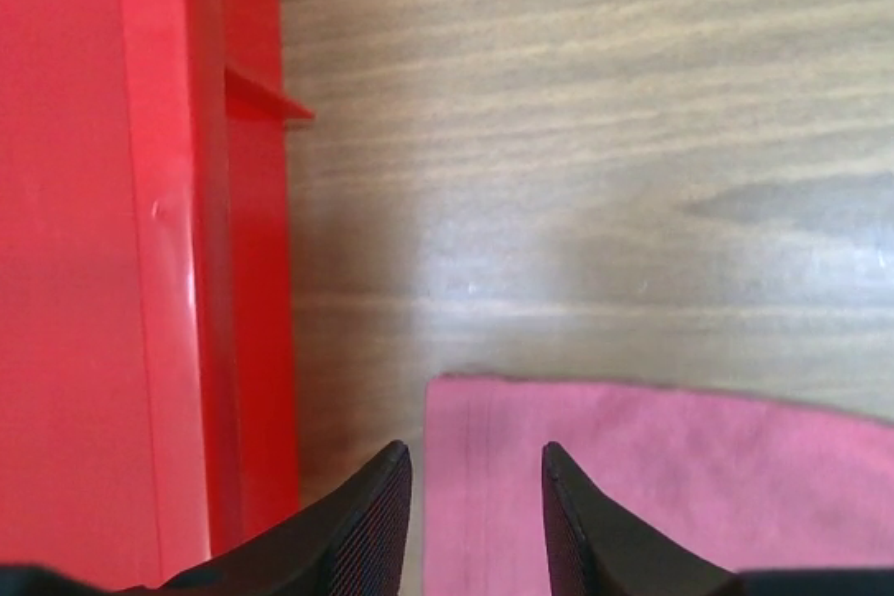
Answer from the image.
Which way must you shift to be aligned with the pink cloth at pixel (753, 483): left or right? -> right
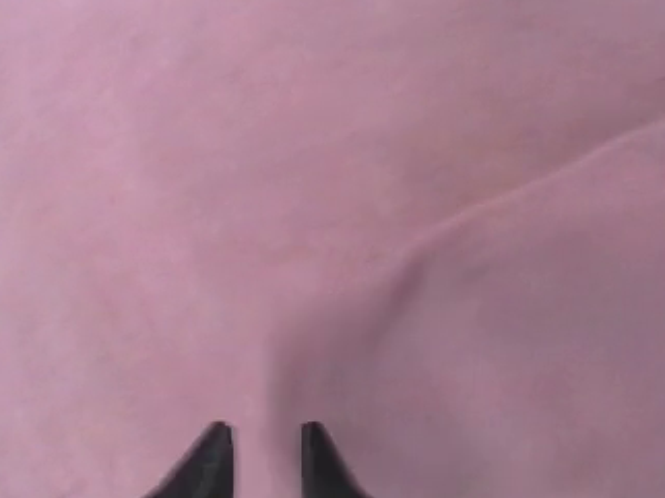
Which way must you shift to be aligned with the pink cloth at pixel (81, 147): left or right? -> left
